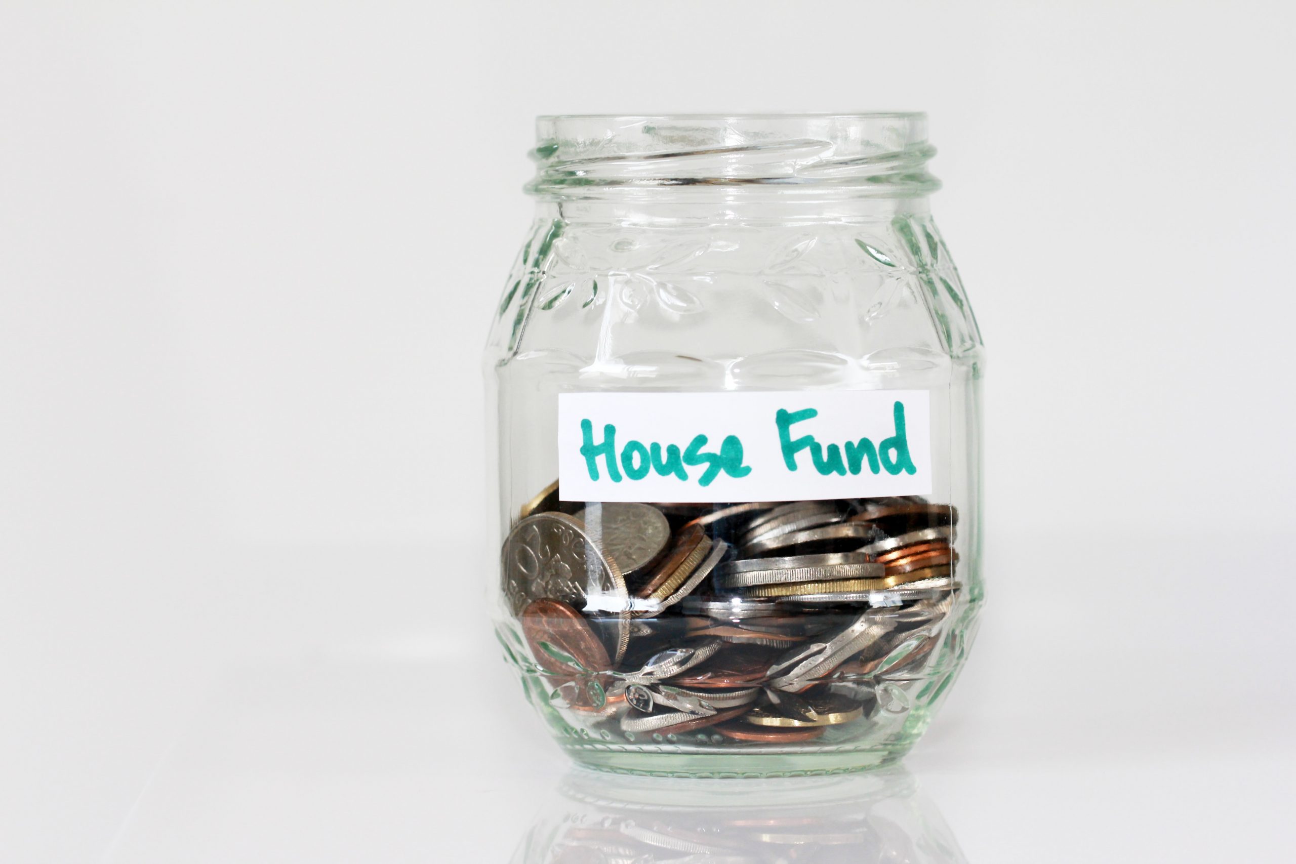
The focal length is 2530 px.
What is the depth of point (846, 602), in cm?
41.3
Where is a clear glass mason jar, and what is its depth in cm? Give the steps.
Position in the image: (735, 446)
Edge pixels: (730, 119), (740, 772)
Size in pixels = sqrt((740 - 730)^2 + (772 - 119)^2) = 653 px
True size: about 10.9 cm
Distance from the camera = focal length * true size / size in pixels = 2530 * 10.9 / 653 = 42.2 cm
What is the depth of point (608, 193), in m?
0.427
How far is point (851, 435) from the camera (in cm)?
41.4
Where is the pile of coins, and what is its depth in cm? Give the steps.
Position in the image: (727, 608)
Edge pixels: (510, 612), (953, 604)
Size in pixels = sqrt((953 - 510)^2 + (612 - 604)^2) = 443 px
True size: about 7.3 cm
Distance from the camera = focal length * true size / size in pixels = 2530 * 7.3 / 443 = 41.7 cm
